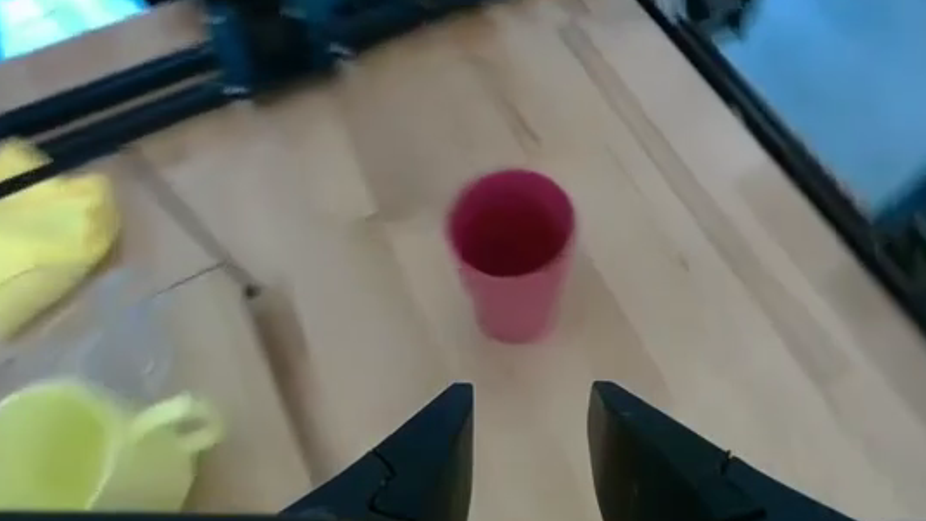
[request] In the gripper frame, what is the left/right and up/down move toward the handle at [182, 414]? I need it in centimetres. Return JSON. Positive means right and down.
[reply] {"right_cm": -17.8, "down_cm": 10.7}
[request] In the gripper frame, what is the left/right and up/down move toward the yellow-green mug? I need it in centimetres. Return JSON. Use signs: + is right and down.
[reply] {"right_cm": -24.6, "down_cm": 12.6}
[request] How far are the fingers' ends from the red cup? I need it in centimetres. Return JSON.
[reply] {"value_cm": 26.7}
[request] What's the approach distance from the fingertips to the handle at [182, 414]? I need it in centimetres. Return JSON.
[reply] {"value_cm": 17.6}
